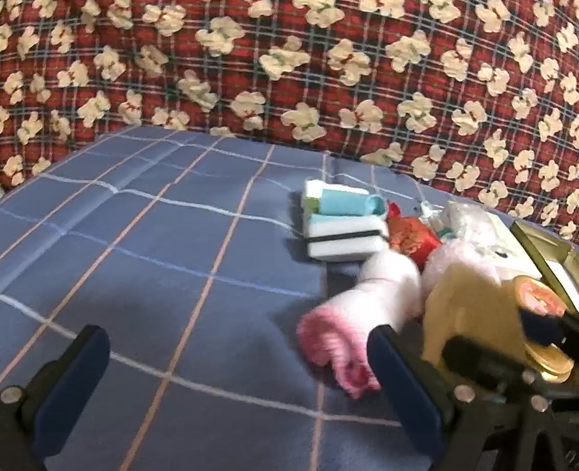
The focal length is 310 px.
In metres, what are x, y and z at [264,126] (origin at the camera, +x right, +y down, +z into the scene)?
(-0.039, -0.191, 0.522)

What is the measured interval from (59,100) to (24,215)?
0.434 m

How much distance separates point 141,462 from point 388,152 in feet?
1.836

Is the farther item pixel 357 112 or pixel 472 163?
pixel 472 163

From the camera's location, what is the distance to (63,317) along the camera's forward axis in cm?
16.0

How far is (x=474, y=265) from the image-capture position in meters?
0.203

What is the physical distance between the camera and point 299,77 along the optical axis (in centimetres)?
46.0

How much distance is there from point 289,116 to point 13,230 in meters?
0.441

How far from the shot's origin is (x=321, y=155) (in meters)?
0.534

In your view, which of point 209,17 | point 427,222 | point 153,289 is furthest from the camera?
point 209,17

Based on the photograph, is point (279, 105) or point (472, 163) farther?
point (472, 163)

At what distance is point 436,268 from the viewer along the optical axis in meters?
0.214

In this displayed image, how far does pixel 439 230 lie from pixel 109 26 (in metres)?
0.618

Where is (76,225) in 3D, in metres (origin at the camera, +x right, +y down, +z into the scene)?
(-0.195, -0.010, 0.239)

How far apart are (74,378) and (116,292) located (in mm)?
141

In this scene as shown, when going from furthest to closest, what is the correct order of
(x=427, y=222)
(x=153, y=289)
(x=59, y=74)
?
(x=59, y=74)
(x=427, y=222)
(x=153, y=289)

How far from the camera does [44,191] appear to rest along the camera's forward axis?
27.2 centimetres

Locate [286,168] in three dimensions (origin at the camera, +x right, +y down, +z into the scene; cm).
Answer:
(-0.3, -9.9, 45.7)

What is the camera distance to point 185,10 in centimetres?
39.1

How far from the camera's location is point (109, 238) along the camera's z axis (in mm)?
238

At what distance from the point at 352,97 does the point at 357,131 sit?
63 mm

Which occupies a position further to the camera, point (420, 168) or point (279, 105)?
point (420, 168)

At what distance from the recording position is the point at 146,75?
47.8 cm
